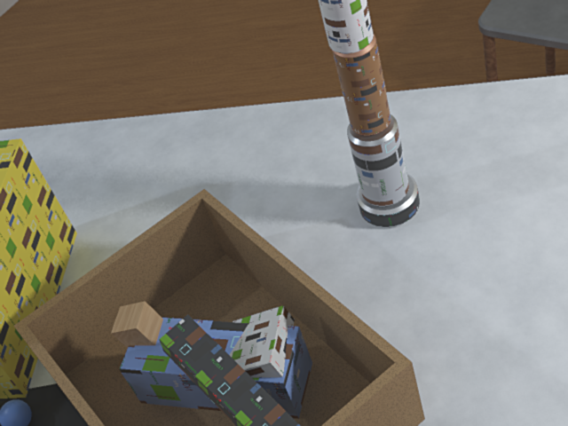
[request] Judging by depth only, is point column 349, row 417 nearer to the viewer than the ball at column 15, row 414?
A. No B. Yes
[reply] B
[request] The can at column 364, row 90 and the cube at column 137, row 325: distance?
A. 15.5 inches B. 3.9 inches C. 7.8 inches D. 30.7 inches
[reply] A
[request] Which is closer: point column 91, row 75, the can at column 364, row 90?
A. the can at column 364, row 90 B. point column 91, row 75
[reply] A
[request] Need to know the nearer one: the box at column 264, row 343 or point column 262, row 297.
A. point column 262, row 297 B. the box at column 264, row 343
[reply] B
